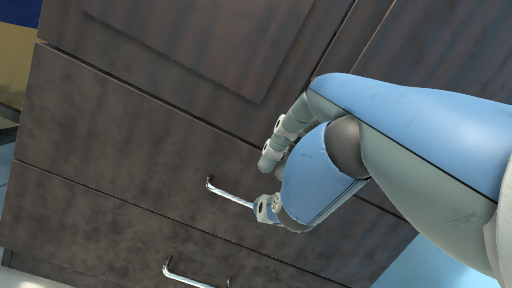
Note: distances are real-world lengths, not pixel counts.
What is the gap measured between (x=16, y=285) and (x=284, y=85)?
0.687m

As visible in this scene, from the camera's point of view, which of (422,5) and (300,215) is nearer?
(300,215)

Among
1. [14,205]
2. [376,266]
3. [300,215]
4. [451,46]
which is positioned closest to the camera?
[300,215]

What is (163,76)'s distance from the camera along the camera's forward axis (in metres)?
0.306

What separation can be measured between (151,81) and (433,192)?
1.149ft

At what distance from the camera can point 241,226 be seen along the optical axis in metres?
0.398

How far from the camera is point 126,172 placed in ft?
1.153

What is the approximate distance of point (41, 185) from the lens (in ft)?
1.155

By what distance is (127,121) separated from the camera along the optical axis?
1.065 ft

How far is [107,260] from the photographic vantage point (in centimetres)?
40.9

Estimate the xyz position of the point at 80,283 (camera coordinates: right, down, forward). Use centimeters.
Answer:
(-40.6, 32.3, 45.0)

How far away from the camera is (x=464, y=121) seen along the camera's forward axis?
0.065 meters

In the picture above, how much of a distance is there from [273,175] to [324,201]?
24.3 centimetres

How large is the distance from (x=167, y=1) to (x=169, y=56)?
2.80 inches

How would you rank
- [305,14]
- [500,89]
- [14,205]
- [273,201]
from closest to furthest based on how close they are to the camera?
1. [273,201]
2. [305,14]
3. [500,89]
4. [14,205]

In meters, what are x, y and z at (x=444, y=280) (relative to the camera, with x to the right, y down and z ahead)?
(0.505, 0.366, 0.520)

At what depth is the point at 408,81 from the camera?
1.050 feet

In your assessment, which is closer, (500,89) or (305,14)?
(305,14)

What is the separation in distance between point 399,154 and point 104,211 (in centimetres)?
47.4

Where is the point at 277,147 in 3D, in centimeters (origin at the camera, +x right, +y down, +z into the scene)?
(2.9, 0.5, 25.9)

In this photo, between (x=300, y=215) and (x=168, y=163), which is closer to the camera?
(x=300, y=215)

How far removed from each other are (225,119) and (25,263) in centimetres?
55.4

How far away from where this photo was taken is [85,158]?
0.340 meters
